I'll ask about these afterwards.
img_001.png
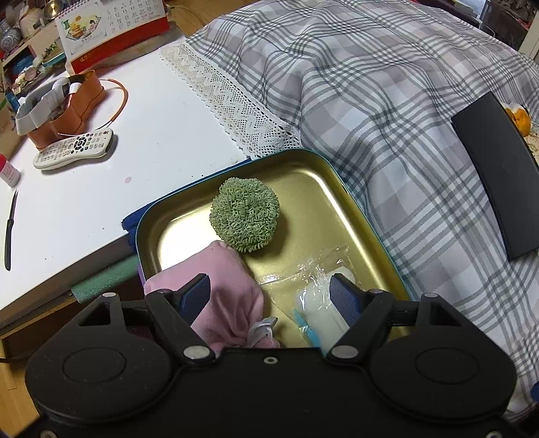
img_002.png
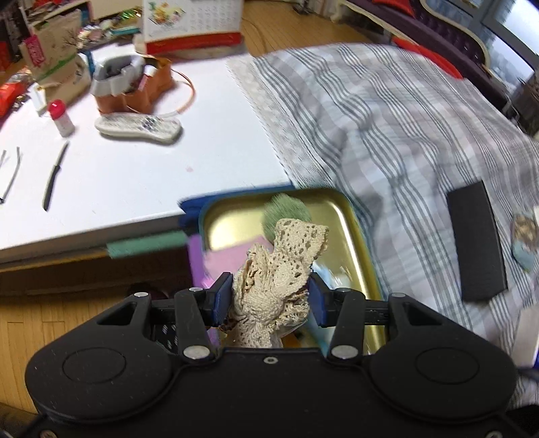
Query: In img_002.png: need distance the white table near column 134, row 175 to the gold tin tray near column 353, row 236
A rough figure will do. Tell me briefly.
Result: About 340 millimeters.
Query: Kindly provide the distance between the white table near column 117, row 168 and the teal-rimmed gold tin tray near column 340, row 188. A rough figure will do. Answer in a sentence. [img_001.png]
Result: They're about 280 millimeters apart.
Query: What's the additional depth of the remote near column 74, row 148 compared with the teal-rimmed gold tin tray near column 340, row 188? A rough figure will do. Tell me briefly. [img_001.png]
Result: 45 millimeters more distance.
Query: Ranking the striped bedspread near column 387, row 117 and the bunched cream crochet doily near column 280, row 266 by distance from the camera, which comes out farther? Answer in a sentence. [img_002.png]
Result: My answer is the striped bedspread.
